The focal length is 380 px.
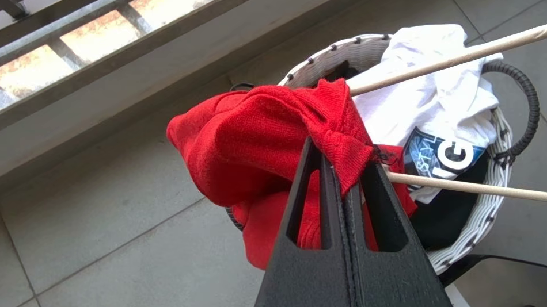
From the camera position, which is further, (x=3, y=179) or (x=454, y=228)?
(x=3, y=179)

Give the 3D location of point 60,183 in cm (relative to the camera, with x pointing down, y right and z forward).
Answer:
(6.7, -47.4, 87.0)

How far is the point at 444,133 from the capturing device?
0.494 m

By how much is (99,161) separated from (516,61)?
3.278 ft

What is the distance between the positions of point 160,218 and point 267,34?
470 mm

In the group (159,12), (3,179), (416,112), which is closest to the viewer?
(416,112)

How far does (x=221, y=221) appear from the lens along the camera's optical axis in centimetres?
83.3

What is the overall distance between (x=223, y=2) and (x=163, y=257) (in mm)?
539

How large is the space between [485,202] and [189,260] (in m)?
0.598

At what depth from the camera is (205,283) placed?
31.85 inches

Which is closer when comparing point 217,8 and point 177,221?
point 217,8

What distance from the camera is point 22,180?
864 mm

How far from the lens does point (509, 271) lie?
0.540 m

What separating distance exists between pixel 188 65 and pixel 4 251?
574 mm

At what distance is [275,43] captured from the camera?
34.94 inches

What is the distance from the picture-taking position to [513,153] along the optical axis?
0.471 metres

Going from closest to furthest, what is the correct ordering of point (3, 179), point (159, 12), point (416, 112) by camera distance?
point (416, 112) → point (159, 12) → point (3, 179)

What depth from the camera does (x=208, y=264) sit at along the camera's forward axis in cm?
81.6

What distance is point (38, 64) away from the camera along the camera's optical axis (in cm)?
62.9

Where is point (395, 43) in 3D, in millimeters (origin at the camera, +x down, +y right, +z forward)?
(-155, 171, 515)

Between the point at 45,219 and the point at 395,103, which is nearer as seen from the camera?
the point at 395,103

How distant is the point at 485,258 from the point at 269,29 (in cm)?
60.6

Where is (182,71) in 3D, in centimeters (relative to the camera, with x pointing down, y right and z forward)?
(-17.1, -18.6, 78.6)
